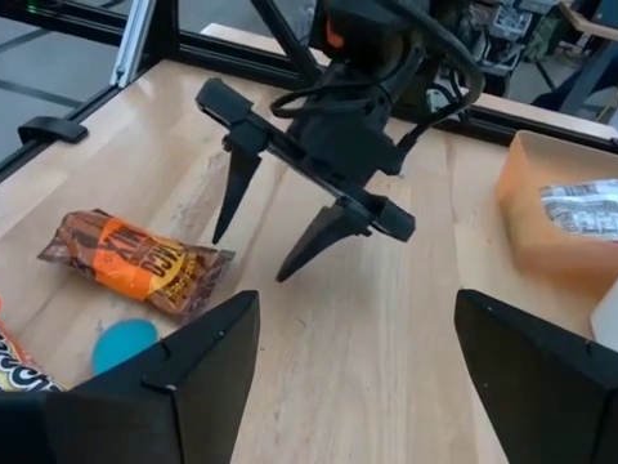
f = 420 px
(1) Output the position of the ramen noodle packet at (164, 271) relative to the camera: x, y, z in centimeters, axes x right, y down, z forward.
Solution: (-11.2, 2.8, 30.5)
